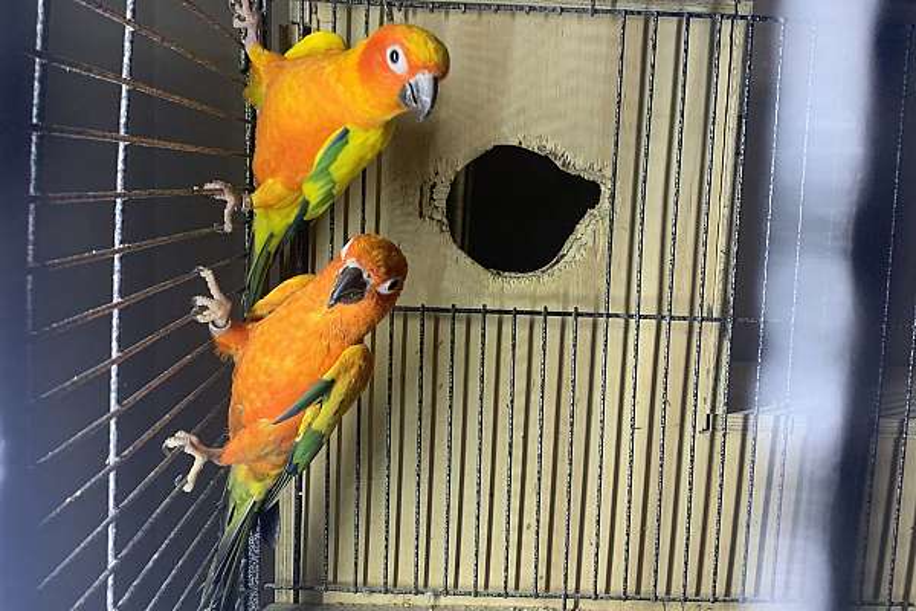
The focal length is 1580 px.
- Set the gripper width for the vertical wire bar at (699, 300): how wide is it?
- 0.3 cm
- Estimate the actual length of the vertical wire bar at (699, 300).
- 41.0 cm
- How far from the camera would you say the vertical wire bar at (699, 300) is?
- 112.2 cm
